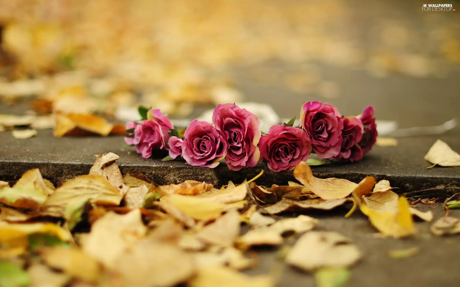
the rose flower crown major axis length (meters): 0.203
length estimate for the magenta rose bloom at pixel (x=238, y=135) (meters): 0.052
